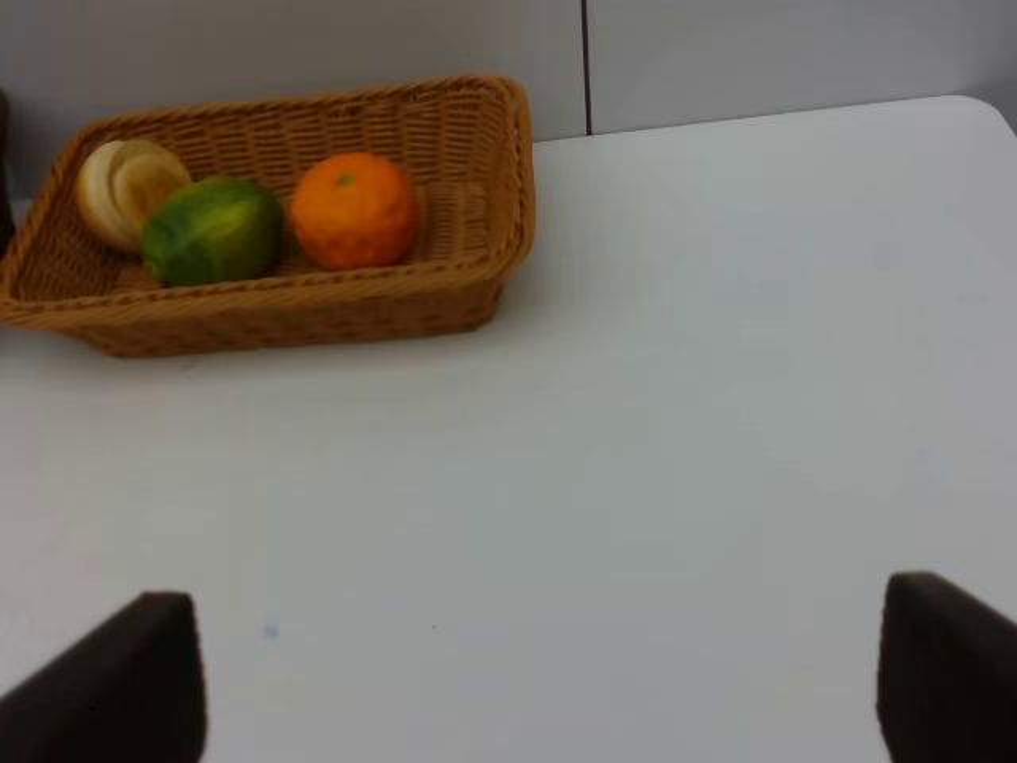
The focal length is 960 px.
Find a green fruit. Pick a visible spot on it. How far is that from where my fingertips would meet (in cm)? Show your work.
Where the fingertips would meet: at (544, 634), depth ≈ 12.0 cm
Green fruit: at (216, 231), depth ≈ 52.2 cm
Forward = object depth - fingertip depth = 52.2 - 12.0 = 40.2 cm
Right of the fingertips ≈ -16.2 cm
Down from the fingertips ≈ -11.6 cm
Straight-line distance = √(forward² + right² + down²) = √(40.2² + (-16.2)² + (-11.6)²) = 44.9 cm
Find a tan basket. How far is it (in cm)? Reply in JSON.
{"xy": [456, 131], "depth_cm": 60.8}
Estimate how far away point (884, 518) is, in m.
0.428
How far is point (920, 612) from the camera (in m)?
0.107
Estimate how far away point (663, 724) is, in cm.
37.6
